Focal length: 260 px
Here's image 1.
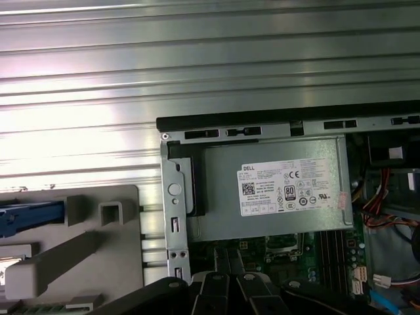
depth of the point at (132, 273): 0.36 meters
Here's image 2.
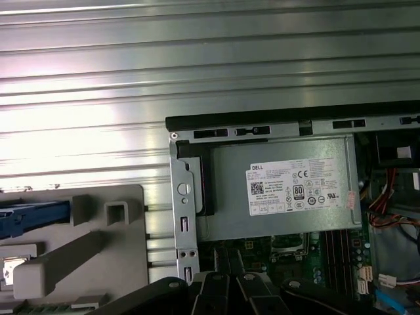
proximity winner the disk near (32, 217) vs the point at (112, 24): the disk near (32, 217)
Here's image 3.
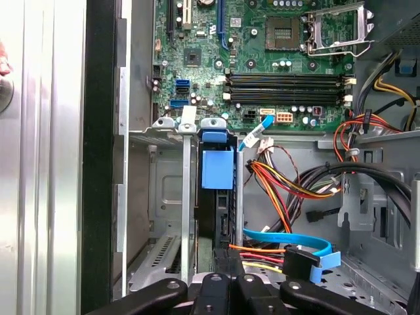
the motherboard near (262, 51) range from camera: 0.32 meters
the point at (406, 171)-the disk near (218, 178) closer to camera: the disk near (218, 178)
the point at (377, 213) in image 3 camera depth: 0.32 meters
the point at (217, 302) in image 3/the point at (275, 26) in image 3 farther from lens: the point at (275, 26) in image 3
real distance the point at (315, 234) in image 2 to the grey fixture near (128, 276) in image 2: 0.27 meters
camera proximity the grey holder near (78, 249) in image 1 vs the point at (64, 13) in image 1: the grey holder near (78, 249) in image 1
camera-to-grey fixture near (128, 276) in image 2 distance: 0.36 meters
